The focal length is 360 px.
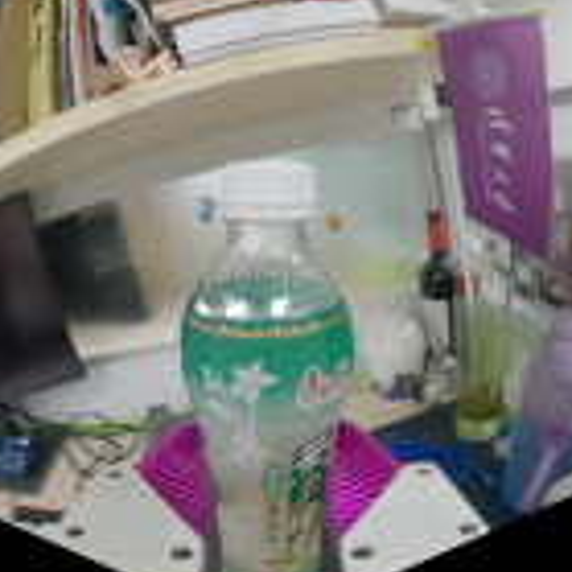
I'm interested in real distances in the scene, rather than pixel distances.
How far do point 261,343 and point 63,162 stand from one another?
15.86 inches

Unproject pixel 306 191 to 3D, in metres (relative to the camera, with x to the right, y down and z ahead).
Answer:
(0.006, -0.027, 0.100)

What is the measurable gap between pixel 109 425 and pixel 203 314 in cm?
62.9

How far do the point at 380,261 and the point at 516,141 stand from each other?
378mm

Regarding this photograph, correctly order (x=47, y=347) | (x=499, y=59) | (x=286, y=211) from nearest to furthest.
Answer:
(x=286, y=211) → (x=499, y=59) → (x=47, y=347)

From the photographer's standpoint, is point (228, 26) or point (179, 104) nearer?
point (228, 26)

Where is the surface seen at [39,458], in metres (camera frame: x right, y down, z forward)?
(-0.457, 0.337, 0.499)

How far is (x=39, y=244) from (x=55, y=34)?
0.311 metres

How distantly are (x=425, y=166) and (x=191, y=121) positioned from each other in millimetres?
384

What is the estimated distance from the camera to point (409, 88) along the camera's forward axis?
43.9 centimetres

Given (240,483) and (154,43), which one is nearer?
(240,483)

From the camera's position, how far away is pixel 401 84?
0.410m

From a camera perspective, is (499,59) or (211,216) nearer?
(499,59)

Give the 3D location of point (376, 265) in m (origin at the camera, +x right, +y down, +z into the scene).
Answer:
(0.155, -0.034, 0.600)

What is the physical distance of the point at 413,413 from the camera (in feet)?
1.677

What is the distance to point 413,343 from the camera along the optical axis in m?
0.498

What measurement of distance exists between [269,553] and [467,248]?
1.257 ft

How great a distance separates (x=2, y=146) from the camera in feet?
0.816

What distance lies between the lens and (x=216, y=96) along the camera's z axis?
303 mm

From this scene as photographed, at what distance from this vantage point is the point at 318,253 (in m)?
0.582

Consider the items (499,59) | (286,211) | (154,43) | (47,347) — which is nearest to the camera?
(286,211)

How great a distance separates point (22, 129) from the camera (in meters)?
0.287

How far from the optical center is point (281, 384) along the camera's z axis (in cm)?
9.4
